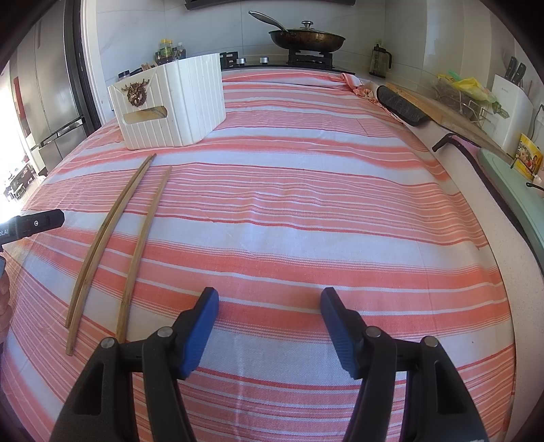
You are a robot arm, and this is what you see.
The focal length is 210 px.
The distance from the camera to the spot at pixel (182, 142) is 251 mm.
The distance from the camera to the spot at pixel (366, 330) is 73 mm.
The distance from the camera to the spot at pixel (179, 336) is 71 mm.
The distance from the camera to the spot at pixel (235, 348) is 102 mm.
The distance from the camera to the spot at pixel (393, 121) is 324 mm.
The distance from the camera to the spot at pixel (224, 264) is 138 mm.
